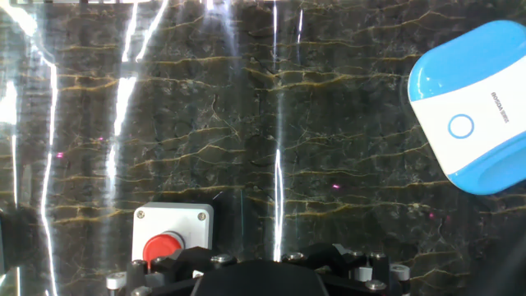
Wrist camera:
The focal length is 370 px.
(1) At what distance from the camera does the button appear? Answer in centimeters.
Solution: 39.8
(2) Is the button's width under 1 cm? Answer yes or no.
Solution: No.
